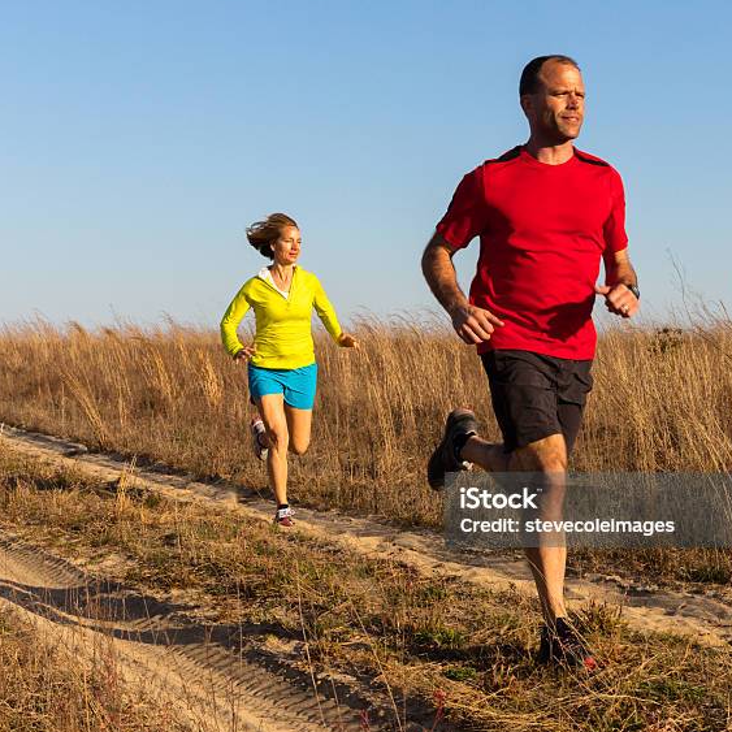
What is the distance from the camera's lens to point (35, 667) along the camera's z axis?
3.45 m

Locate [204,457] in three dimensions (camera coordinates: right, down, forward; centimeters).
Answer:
(-153, 86, 892)

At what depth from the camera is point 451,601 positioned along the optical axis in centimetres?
451

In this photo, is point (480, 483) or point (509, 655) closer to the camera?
point (509, 655)

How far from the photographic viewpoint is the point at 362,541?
232 inches

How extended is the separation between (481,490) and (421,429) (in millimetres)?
1822

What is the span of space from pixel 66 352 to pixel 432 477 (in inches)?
563

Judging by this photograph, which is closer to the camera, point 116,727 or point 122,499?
point 116,727

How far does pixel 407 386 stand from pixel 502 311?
18.9 ft

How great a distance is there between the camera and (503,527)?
6.08 meters

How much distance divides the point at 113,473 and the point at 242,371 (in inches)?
179

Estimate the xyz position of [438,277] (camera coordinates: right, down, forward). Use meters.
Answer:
(0.28, -0.34, 3.67)

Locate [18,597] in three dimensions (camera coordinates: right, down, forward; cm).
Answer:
(-186, 124, 504)

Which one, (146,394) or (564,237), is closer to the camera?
(564,237)

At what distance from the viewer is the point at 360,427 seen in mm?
9330

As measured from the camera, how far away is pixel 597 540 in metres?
5.56

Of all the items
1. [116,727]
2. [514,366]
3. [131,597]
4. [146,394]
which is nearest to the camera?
[116,727]

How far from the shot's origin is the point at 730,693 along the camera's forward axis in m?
3.14

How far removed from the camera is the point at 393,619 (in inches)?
161

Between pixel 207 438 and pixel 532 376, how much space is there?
674 centimetres

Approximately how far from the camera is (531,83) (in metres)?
3.58

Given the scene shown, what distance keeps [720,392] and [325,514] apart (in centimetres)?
300

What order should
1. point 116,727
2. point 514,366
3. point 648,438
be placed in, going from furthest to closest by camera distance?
point 648,438, point 514,366, point 116,727
